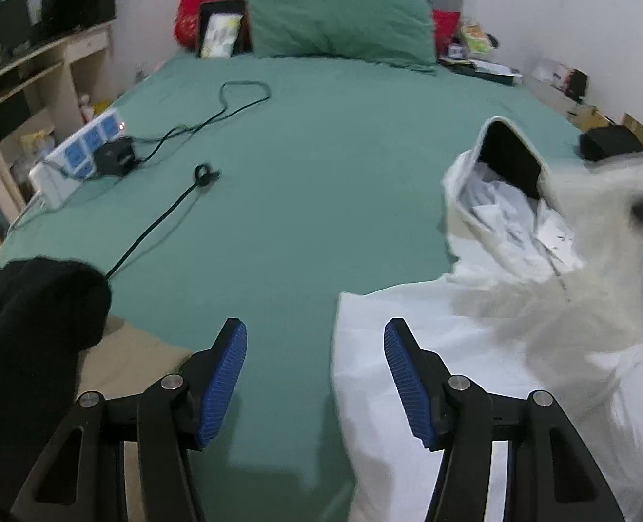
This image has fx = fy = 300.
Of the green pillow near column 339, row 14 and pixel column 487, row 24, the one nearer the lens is the green pillow near column 339, row 14.
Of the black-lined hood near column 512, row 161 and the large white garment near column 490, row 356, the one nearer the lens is the large white garment.
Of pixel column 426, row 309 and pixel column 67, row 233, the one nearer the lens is pixel column 426, row 309.
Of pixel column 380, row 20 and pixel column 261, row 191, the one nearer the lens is pixel column 261, row 191.
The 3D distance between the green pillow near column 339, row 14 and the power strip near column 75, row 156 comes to 84.4 cm.
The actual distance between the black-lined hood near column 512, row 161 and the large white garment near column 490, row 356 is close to 26.8 cm.
